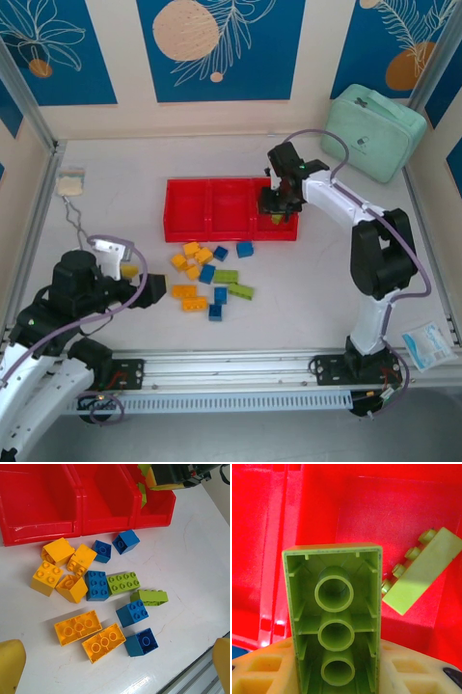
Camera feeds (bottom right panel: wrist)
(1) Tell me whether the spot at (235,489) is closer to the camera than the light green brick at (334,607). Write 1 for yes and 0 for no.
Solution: 0
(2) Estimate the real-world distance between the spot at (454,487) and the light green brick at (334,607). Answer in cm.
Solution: Approx. 14.1 cm
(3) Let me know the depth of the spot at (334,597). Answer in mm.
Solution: Approx. 80 mm
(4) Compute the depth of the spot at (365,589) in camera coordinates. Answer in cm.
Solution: Approx. 8.1 cm
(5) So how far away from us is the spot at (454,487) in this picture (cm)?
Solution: Approx. 14.8 cm
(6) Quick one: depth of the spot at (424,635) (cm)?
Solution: Approx. 16.9 cm
